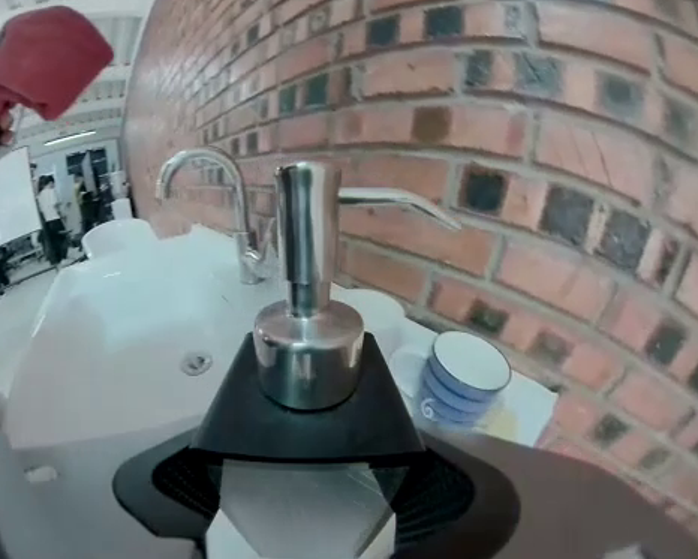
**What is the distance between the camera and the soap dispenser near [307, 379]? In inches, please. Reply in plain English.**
Estimated at 2.8 in.

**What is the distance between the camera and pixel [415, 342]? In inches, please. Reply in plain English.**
Estimated at 10.3 in.

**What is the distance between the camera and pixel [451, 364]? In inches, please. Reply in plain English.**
Estimated at 7.0 in.

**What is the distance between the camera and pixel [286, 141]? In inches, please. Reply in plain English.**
Estimated at 13.9 in.

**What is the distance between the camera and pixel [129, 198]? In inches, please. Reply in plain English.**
Estimated at 96.4 in.

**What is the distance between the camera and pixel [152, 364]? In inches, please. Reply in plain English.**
Estimated at 13.1 in.

